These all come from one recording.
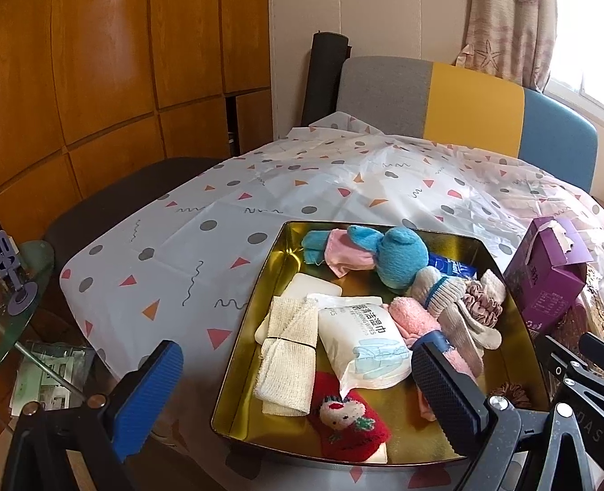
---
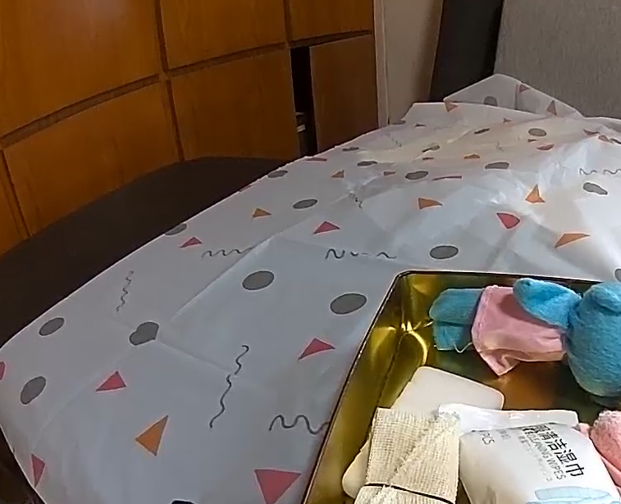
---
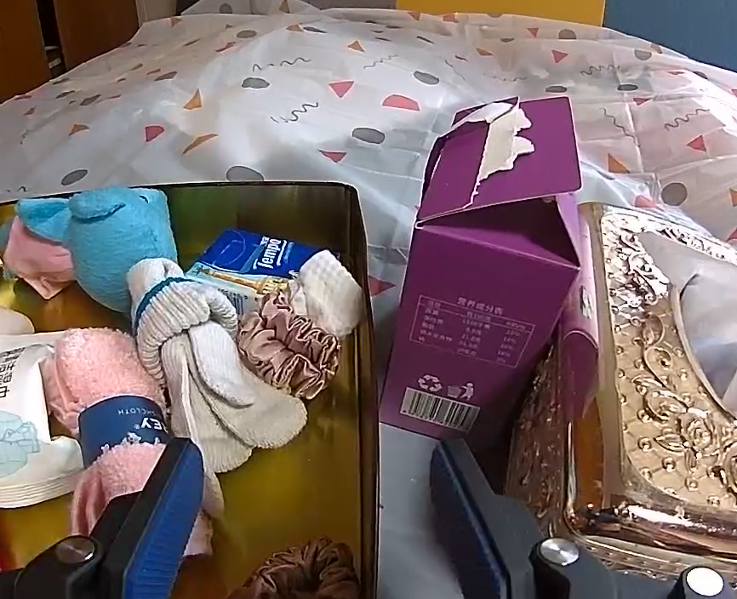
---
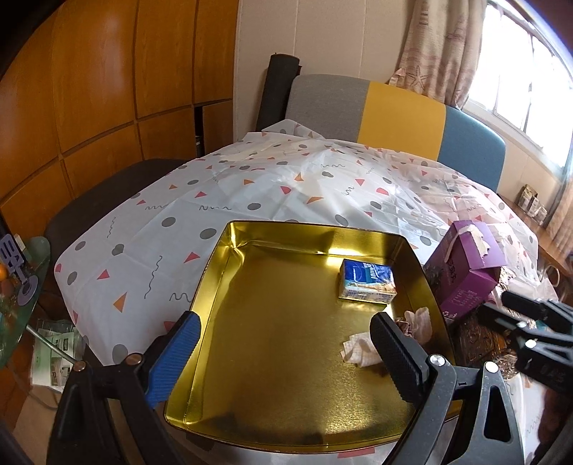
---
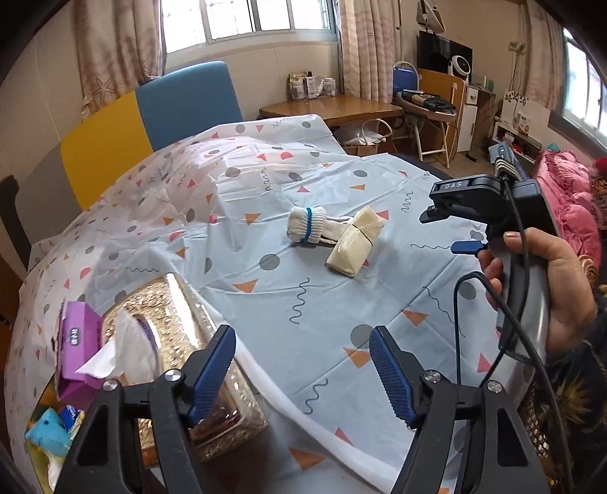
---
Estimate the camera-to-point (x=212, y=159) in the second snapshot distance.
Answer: Around 93.5 cm.
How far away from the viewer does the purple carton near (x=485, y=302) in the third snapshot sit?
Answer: 18.5 cm from the camera.
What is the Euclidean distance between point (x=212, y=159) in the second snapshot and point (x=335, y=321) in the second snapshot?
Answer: Straight line: 61.6 cm.
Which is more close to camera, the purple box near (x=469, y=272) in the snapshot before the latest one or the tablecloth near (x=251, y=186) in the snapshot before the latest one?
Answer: The closer one is the purple box.
